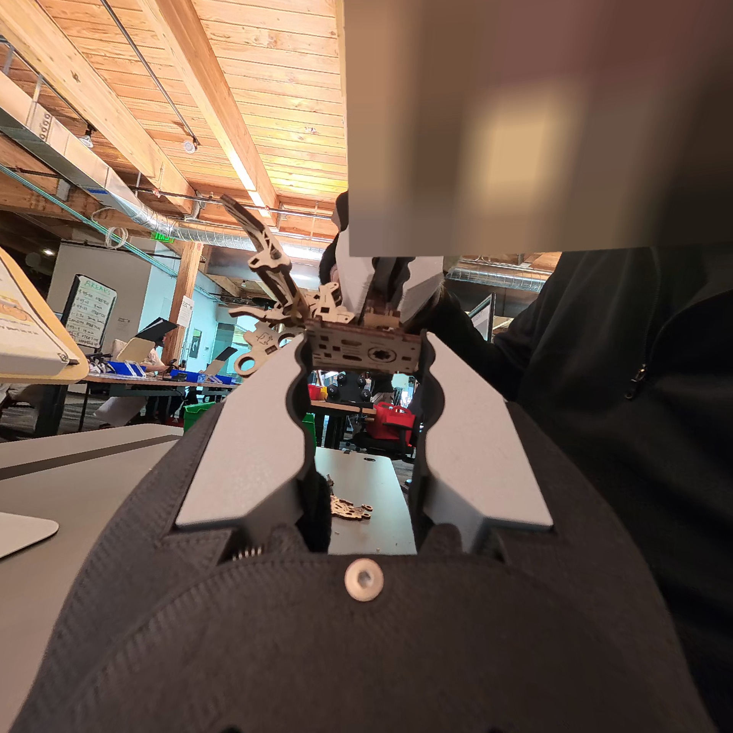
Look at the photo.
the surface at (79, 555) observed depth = 284 millimeters
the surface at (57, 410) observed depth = 1687 millimeters
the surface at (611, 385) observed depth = 241 millimeters
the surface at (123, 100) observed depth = 3106 millimeters
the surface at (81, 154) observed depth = 3009 millimeters
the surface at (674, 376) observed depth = 212 millimeters
